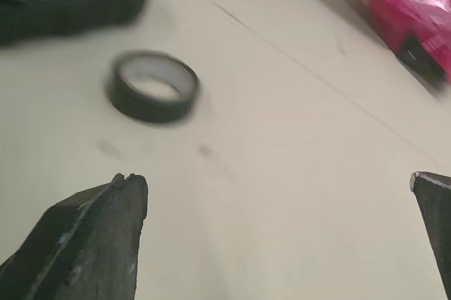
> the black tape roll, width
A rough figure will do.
49 millimetres.
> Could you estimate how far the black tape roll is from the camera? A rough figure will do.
238 millimetres.
